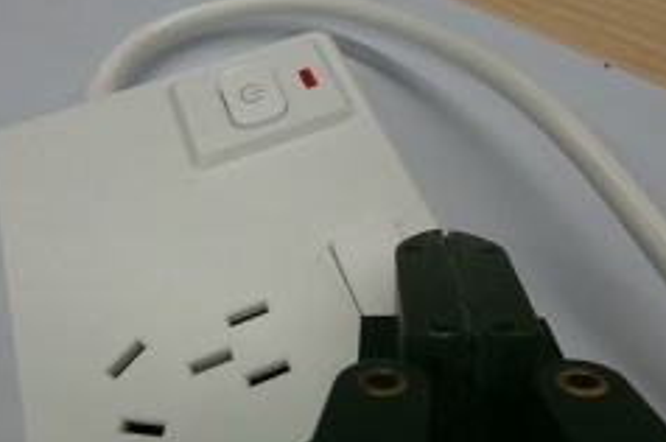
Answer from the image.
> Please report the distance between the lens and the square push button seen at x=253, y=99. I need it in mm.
139 mm
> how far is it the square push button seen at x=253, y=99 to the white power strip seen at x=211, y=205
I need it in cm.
3 cm
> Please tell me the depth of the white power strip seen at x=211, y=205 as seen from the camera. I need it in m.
0.13 m
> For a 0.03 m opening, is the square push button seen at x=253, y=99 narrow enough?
Yes
